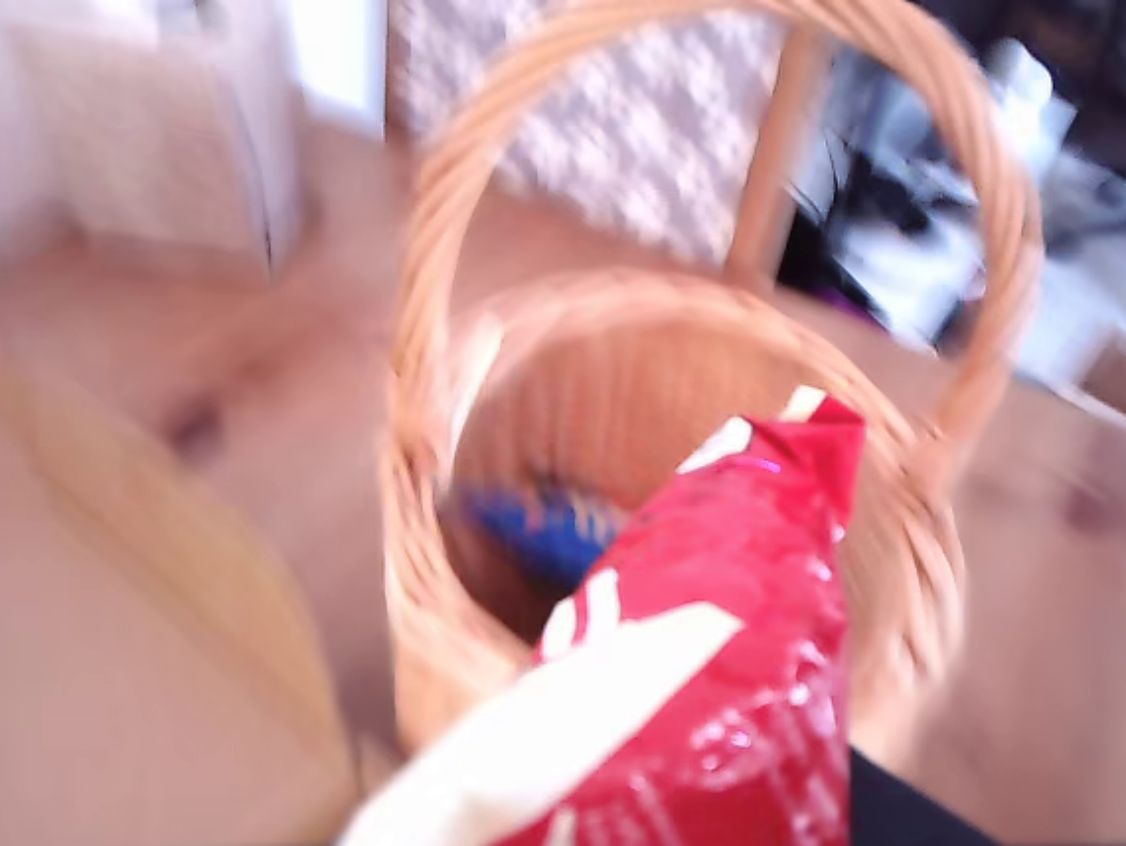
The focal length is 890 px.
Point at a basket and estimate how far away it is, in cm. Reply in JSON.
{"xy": [585, 380], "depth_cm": 37.2}
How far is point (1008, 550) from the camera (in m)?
0.438
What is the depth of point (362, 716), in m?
0.352
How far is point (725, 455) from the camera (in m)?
0.115
